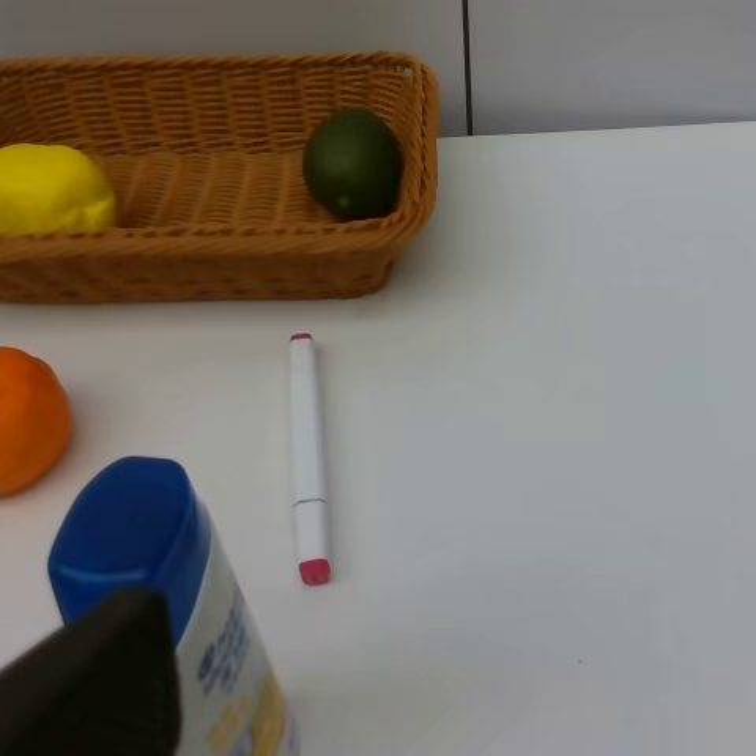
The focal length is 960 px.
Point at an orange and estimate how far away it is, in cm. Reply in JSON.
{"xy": [37, 421], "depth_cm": 43.9}
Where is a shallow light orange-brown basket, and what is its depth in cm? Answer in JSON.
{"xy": [194, 137], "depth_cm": 63.2}
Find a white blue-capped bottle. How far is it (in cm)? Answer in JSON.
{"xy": [137, 528], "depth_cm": 25.2}
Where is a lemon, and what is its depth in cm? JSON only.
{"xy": [54, 189], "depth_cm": 52.4}
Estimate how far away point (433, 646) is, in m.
0.40
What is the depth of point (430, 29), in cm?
64.0
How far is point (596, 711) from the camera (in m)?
0.38
